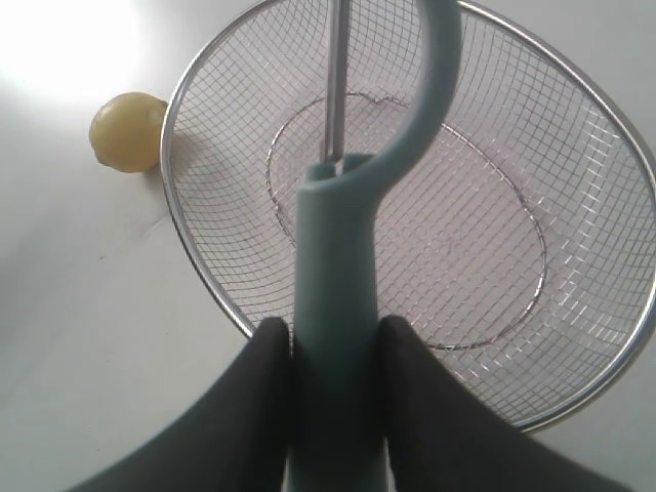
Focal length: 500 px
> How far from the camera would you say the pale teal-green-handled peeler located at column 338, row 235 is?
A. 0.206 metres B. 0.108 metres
B.
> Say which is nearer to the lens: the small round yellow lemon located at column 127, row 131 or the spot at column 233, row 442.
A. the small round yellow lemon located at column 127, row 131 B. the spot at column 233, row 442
B.
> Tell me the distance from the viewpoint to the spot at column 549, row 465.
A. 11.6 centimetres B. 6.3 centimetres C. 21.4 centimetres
B.
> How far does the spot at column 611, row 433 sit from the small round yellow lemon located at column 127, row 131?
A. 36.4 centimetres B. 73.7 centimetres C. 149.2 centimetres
A.
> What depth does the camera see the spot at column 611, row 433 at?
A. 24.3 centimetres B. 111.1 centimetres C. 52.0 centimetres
A.
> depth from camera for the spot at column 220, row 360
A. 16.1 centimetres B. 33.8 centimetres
B.
